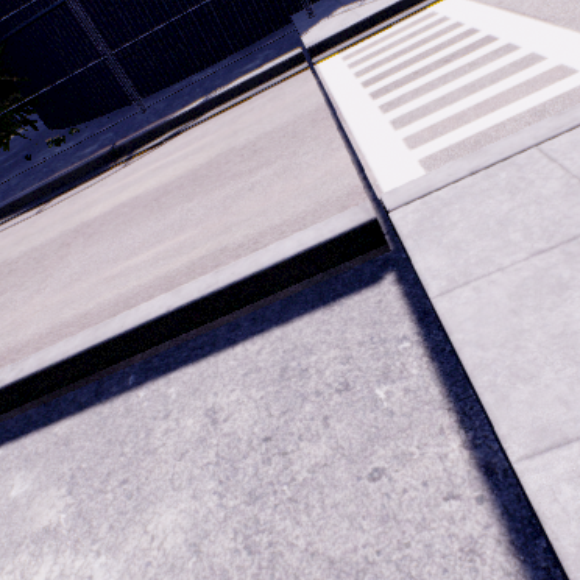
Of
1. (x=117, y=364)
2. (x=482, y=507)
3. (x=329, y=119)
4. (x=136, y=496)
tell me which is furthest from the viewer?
(x=329, y=119)

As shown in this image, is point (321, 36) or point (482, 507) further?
point (321, 36)

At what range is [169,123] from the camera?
441 inches

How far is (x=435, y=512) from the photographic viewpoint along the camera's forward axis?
2.48m

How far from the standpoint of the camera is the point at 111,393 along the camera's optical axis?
4857 millimetres

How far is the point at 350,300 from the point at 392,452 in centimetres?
162

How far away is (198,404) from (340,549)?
1.90 meters

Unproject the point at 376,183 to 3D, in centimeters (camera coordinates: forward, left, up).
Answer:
(522, -92, 109)

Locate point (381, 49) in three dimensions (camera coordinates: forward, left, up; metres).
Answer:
(9.08, -1.67, 4.24)

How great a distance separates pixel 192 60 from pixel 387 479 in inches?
594

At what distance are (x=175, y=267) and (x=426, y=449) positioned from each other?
3920 millimetres

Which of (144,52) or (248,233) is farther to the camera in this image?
(144,52)

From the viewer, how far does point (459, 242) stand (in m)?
3.37

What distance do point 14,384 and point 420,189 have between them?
13.4ft

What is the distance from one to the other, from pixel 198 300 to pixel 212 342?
0.48m

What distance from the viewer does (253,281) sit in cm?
440

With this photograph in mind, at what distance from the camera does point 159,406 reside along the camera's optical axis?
4.35 m

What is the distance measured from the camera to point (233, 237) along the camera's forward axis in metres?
5.80

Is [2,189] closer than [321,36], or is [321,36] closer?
[321,36]

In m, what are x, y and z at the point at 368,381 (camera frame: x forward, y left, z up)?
(3.43, -0.56, -0.65)

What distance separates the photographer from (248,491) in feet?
10.4

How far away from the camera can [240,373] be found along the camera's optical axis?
4171mm

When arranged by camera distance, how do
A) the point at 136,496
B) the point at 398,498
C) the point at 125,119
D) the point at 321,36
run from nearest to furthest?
the point at 398,498, the point at 136,496, the point at 321,36, the point at 125,119
